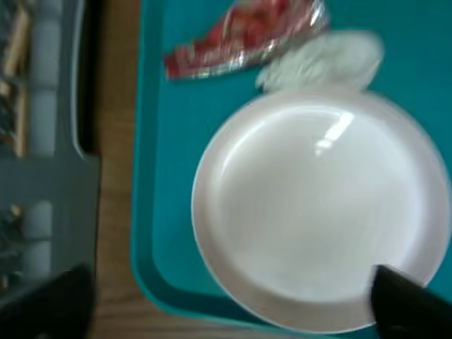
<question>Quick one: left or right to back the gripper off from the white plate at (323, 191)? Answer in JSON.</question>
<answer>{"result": "left"}</answer>
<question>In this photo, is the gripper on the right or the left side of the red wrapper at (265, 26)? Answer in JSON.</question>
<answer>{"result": "left"}</answer>
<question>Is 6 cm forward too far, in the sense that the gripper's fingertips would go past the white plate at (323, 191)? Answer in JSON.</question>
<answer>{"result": false}</answer>
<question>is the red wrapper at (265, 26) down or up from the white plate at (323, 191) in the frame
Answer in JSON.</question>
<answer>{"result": "up"}</answer>
